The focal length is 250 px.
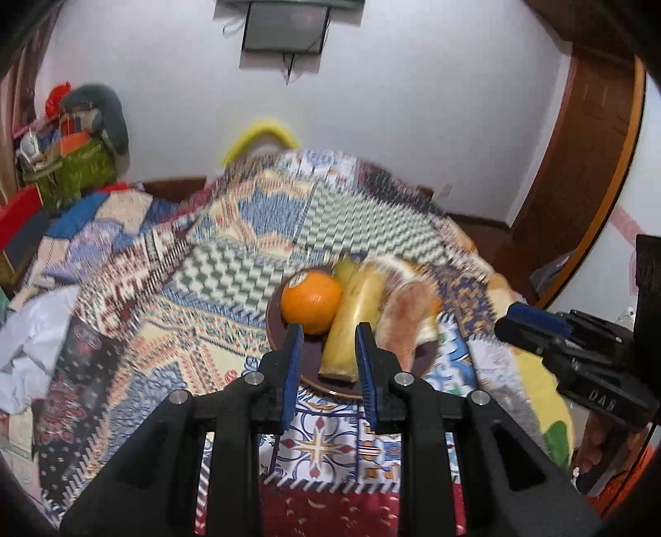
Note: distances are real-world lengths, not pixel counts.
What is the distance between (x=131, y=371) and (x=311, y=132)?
140.8 centimetres

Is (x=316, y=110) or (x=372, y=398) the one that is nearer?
(x=372, y=398)

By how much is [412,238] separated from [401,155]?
124.3 centimetres

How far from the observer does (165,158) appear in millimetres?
1179

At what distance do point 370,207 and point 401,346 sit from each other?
1.228 feet

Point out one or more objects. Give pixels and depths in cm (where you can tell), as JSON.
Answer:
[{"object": "yellow banana", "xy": [351, 322]}, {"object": "dark round plate", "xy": [275, 331], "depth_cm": 24.7}, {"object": "wooden door", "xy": [578, 186]}, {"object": "round table", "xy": [174, 331], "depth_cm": 21.6}]

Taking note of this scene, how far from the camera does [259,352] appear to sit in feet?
0.763

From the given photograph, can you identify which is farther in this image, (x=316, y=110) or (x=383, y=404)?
(x=316, y=110)

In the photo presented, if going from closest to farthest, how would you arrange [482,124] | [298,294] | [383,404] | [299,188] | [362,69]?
[383,404] → [298,294] → [299,188] → [362,69] → [482,124]

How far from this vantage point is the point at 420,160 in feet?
4.920

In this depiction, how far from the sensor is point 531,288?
140.8 centimetres

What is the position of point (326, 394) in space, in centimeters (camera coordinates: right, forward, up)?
(-0.5, 21.7, -12.0)

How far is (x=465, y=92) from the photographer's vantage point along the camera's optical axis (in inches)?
45.92

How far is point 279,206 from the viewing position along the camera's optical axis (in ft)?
1.515

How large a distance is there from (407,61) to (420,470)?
1604mm

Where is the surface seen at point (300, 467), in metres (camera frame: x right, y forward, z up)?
(-0.025, 0.155, -0.161)

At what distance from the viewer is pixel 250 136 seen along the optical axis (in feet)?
3.988

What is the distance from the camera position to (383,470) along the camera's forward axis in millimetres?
158
